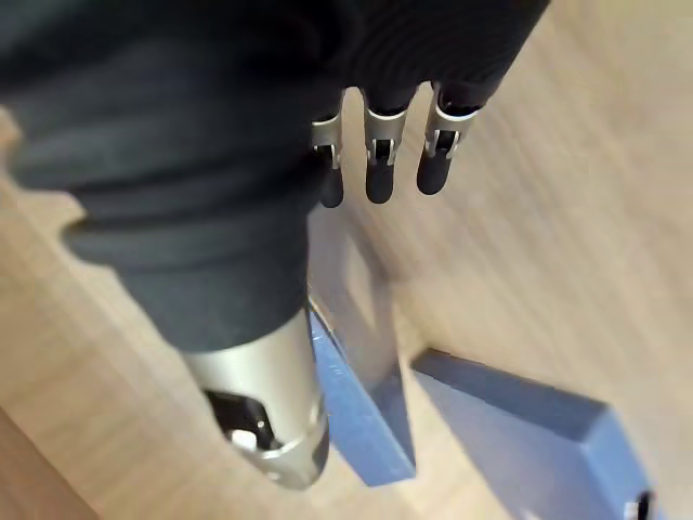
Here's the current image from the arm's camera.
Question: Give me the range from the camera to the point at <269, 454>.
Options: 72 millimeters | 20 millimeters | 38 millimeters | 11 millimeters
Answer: 72 millimeters

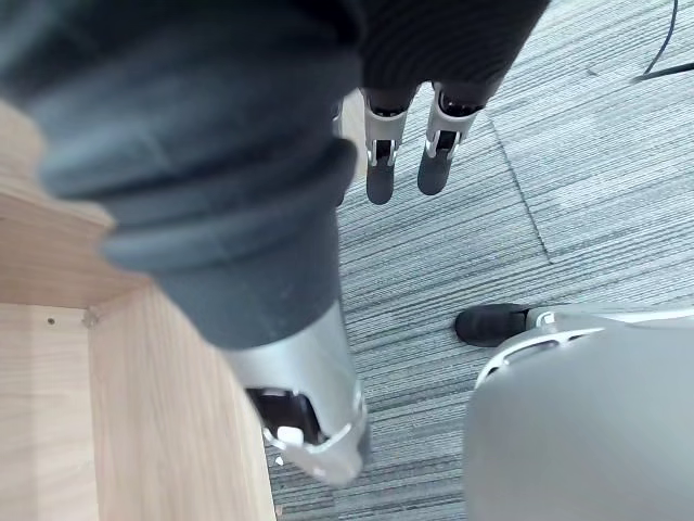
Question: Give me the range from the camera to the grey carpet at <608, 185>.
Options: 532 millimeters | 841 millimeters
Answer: 532 millimeters

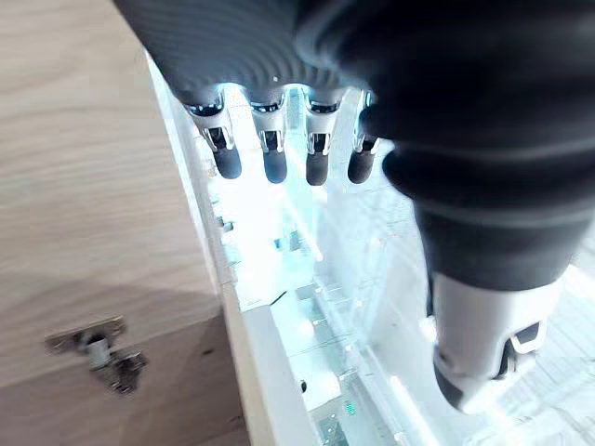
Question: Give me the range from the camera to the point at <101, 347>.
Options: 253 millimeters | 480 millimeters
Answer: 253 millimeters

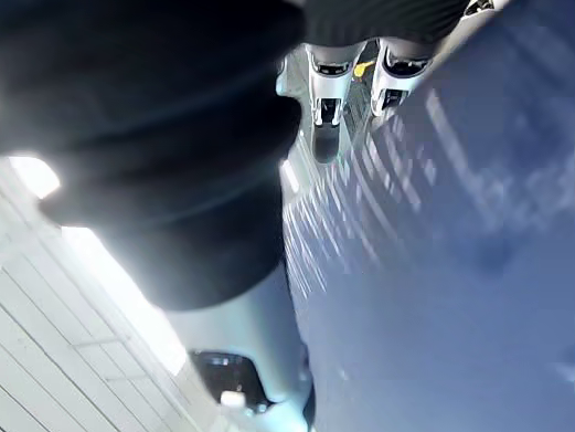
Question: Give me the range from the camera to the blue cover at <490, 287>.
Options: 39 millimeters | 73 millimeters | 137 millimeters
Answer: 137 millimeters

